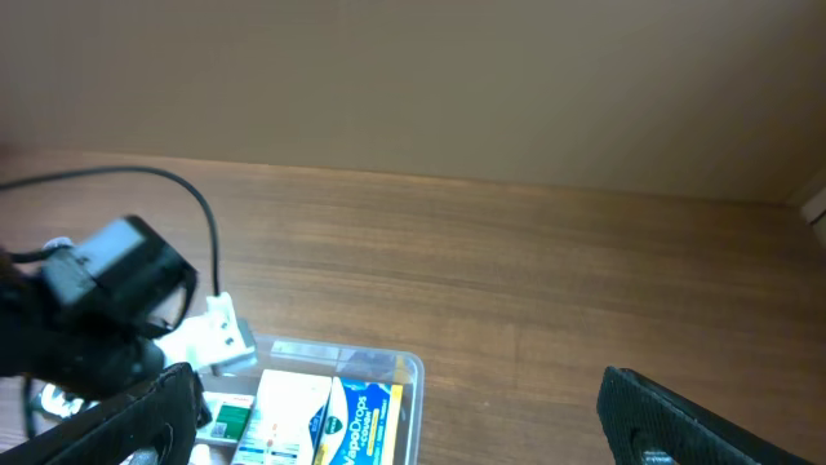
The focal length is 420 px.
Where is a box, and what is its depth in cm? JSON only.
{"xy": [365, 402], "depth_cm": 45.8}
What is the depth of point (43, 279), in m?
0.282
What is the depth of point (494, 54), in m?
0.579
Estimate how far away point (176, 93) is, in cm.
70.0
